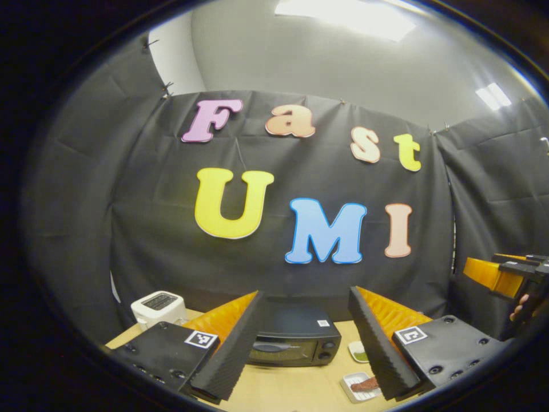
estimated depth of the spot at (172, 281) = 0.70 metres.
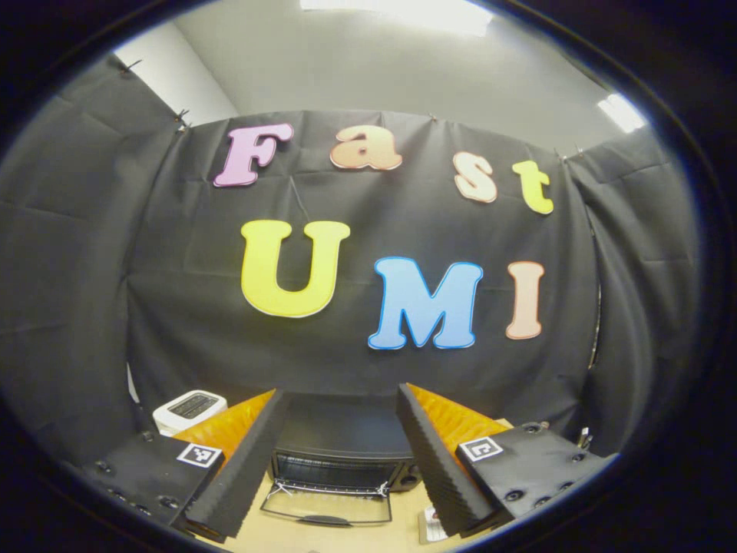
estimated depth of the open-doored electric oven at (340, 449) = 0.37 metres.
